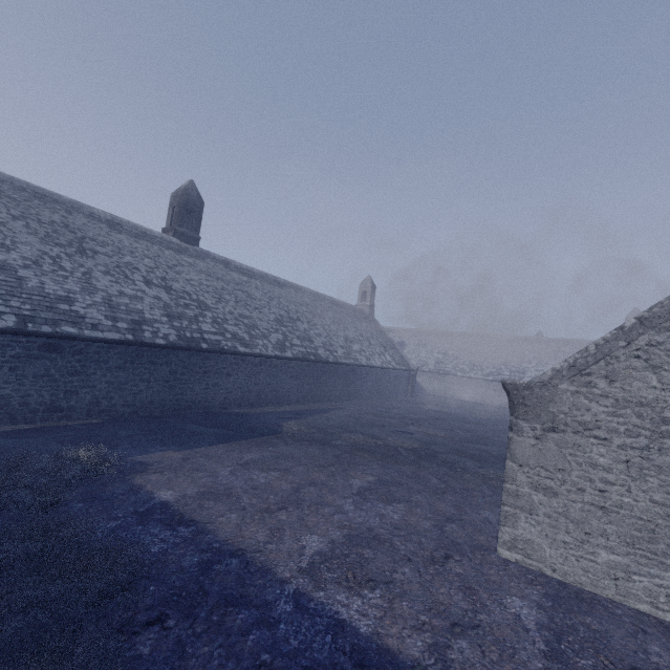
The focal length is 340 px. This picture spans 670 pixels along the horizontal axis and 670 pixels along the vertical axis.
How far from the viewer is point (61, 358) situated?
36.0ft

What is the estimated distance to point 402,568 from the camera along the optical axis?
18.2 feet

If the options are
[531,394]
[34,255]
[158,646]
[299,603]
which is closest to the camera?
[158,646]

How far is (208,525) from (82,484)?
9.72ft

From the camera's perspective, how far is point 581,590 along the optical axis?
560 centimetres

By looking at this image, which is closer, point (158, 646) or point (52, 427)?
point (158, 646)

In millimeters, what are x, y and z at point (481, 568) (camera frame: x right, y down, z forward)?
(2561, 4085, 5855)

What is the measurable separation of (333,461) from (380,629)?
254 inches

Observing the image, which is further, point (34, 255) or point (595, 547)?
point (34, 255)

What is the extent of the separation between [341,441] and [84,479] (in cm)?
832

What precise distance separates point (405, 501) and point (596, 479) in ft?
13.4

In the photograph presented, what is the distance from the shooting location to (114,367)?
40.3 ft

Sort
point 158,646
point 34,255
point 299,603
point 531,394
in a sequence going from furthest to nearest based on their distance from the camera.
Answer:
point 34,255
point 531,394
point 299,603
point 158,646

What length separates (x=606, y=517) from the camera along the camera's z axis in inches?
221

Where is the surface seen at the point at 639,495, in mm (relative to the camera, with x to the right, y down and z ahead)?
(4927, 2604, 5432)

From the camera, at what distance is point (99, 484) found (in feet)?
23.3

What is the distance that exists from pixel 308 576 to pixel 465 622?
224cm

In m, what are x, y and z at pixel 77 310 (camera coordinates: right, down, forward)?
(-9.08, -0.84, 11.82)

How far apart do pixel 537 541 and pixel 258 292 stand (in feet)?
68.2

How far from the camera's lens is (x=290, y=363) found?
66.0ft

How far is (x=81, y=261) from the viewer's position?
1365cm

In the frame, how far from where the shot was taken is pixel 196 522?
6135 millimetres
